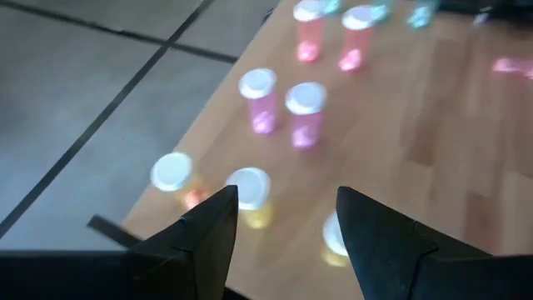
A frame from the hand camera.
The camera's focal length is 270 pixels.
- how should the end effector move to reach the pink medicine bottle at pixel [308, 12], relative to itself
I need it in centimetres. Round it.
= right: 3; up: 9; forward: 20
- Going 6 cm along the direction the fingers point: short of the white cap at pixel [306, 96] still? Yes or no?
= Yes.
- sideways offset the white cap at pixel [306, 96] vs gripper
I need it in centimetres. Round it.
= right: 2
